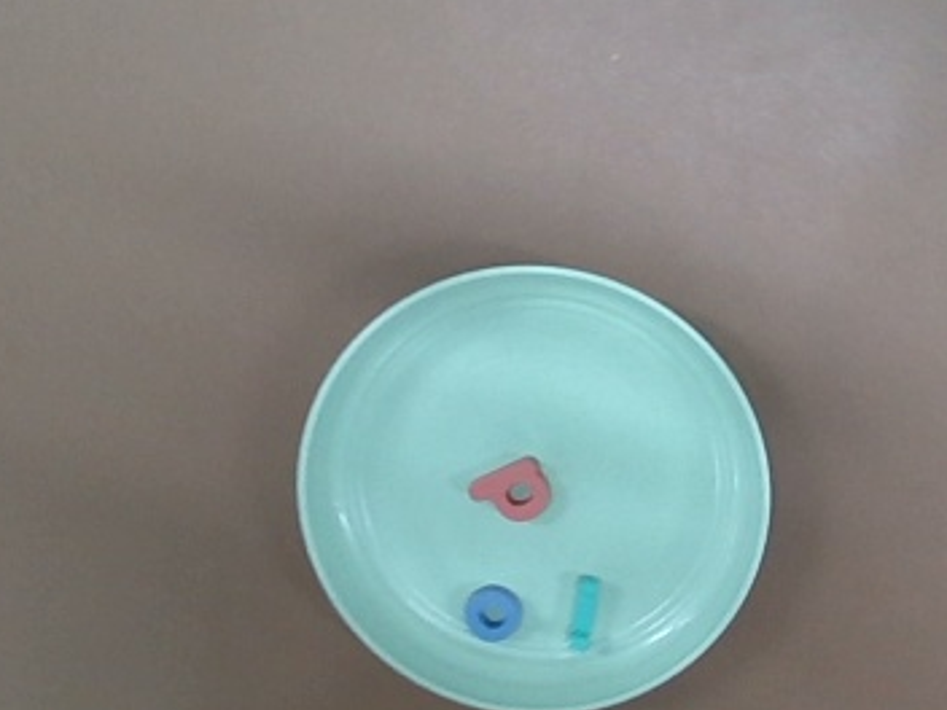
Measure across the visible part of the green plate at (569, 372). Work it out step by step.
True size ≈ 19.9 cm
Opposite edges: (299, 490), (768, 490)
Size in the image = 768 - 299 = 469 px
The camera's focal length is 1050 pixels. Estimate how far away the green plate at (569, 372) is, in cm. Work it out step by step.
Distance = focal length * true size / size in the image = 1050 * 19.9 / 469 = 44.6 cm
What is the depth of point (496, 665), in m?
0.469
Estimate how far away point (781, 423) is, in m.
0.455
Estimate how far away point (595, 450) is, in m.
0.456
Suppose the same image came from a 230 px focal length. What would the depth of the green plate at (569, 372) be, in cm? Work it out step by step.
Distance = focal length * true size / size in the image = 230 * 19.9 / 469 = 9.8 cm
